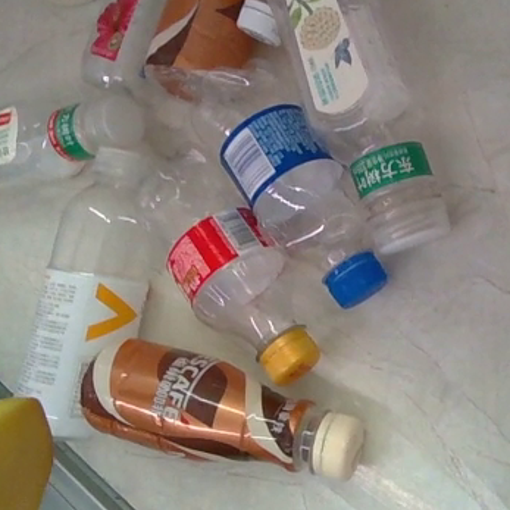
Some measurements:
How far are the fingers' ends from the brown bottle?
A. 9.4 inches B. 4.3 inches
Answer:
A.
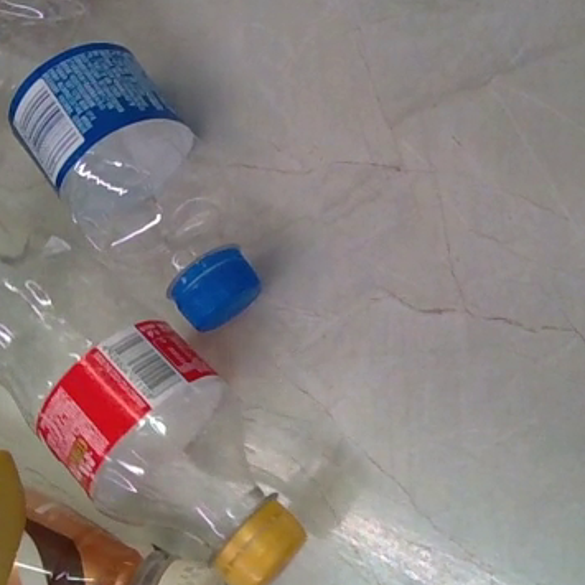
How far are the fingers' ends from the red-labelled bottle at (x=124, y=411)?
A. 9.1 inches B. 5.4 inches
Answer:
B.
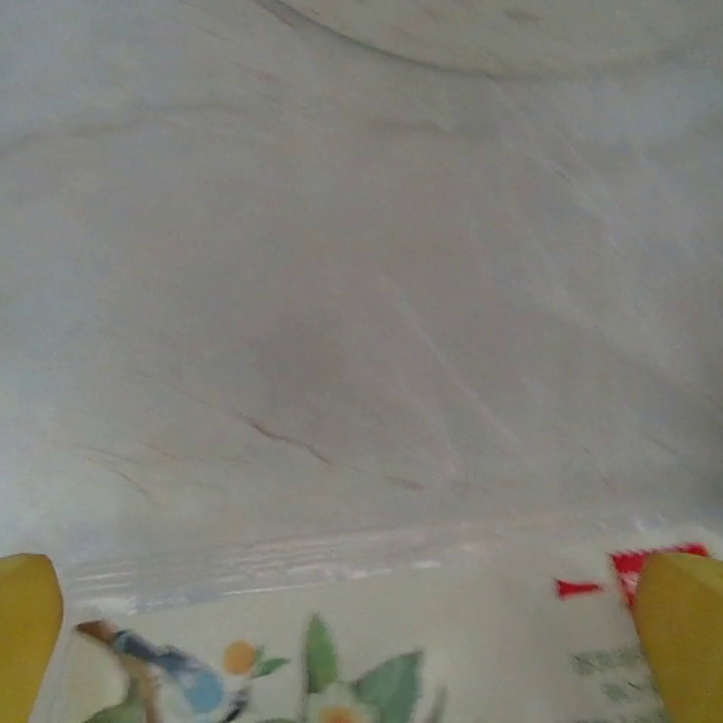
How far are the fingers' ends from the flower-labelled bottle at (x=368, y=671)?
A. 2.6 inches B. 1.1 inches C. 1.7 inches D. 4.0 inches
Answer:
A.
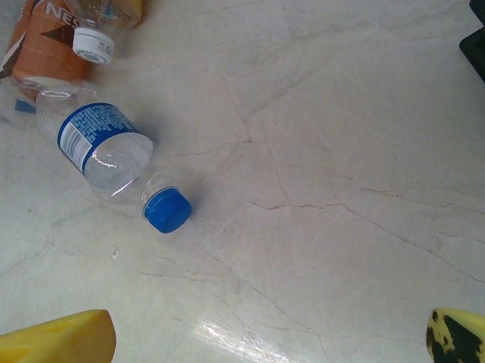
How far are the fingers' ends from the blue-capped bottle at (x=105, y=151)?
A. 7.8 inches B. 5.2 inches
Answer:
A.
